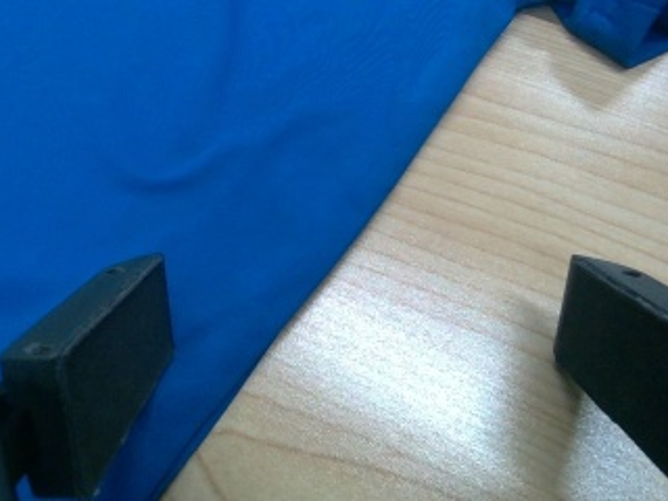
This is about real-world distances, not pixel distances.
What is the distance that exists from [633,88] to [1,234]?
0.608 ft

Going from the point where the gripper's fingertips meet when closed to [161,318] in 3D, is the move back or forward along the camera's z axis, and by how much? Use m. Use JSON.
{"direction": "back", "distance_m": 0.028}

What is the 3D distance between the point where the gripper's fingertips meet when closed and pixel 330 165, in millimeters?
34

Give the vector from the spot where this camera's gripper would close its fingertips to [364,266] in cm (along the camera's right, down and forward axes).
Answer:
(0.1, -0.5, -0.1)

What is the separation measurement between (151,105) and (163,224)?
4.3 cm

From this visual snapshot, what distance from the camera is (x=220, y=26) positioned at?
0.492ft

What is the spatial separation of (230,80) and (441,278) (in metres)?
0.088

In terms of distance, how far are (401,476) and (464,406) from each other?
0.065ft

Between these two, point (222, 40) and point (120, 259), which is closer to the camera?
point (120, 259)

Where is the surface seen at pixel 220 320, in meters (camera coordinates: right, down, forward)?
(-0.026, 0.016, 0.104)

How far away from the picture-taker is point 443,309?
0.350ft

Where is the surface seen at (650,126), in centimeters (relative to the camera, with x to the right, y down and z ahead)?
(9.2, -3.6, 13.3)

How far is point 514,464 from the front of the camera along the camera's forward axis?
0.092 meters

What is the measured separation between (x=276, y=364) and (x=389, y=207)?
1.95 inches

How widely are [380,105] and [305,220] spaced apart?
0.045m

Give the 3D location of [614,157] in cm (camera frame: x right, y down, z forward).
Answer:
(7.8, -2.6, 12.8)

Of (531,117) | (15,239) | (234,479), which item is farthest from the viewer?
(531,117)

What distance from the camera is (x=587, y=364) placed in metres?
0.082

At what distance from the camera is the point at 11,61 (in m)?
0.142

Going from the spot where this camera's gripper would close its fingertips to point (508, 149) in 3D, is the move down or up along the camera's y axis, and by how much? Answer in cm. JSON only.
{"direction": "up", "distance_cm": 3.7}

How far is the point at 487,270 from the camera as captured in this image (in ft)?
0.367

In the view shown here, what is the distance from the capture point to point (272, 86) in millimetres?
137

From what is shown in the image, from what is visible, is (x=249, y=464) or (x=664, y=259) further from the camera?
(x=664, y=259)

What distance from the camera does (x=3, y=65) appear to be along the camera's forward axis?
0.141m

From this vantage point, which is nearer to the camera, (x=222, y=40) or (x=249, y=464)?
(x=249, y=464)

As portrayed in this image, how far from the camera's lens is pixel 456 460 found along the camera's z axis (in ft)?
0.302

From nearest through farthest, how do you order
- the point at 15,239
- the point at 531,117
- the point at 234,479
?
the point at 234,479 → the point at 15,239 → the point at 531,117
